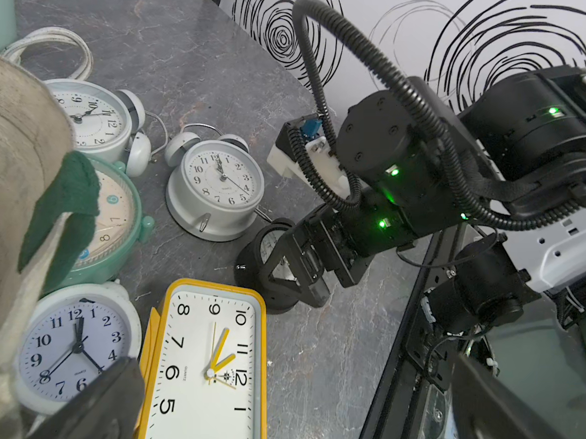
Operator: To approach the alarm clock at (215,183) from its side facing away from the gripper, should you come in from the right or left, in the camera's view?
Options: left | right
Robot: left
Operator: When painting this scene from back to front, would the alarm clock at (215,183) be painted after the yellow clock at (202,429)?
Options: yes | no
Robot: no
Operator: A rangefinder aimed at the yellow clock at (202,429) accidentally measured the alarm clock at (215,183) instead. Is the resulting reading for the yellow clock at (202,429) too high or too low?
Options: too low | too high
Robot: too high
